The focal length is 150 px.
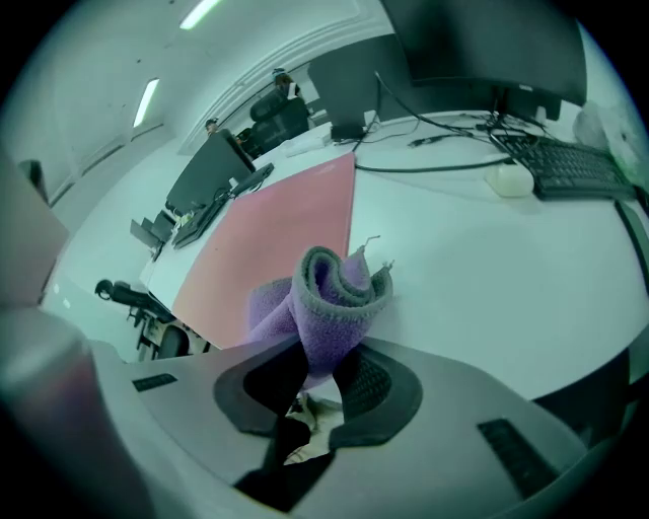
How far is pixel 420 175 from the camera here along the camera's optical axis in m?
0.178

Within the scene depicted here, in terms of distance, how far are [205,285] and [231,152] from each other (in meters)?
0.544

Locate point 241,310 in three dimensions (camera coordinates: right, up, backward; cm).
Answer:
(-10.4, -7.0, -17.8)

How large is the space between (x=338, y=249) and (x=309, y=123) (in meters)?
1.205

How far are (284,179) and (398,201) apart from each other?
1.028 feet

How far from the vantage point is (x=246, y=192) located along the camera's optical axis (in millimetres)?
511

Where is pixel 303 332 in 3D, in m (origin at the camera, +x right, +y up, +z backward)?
(-0.010, -0.041, -0.076)

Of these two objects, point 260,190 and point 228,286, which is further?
point 260,190

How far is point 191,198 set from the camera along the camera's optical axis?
736 mm

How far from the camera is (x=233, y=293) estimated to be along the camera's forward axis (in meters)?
0.204

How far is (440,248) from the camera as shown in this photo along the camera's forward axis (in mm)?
118

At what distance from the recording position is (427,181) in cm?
16.6

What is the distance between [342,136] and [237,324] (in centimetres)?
47.1

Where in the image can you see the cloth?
(330,303)

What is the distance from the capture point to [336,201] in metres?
0.219

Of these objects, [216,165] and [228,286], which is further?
[216,165]

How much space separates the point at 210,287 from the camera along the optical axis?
244mm

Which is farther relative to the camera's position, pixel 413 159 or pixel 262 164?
pixel 262 164
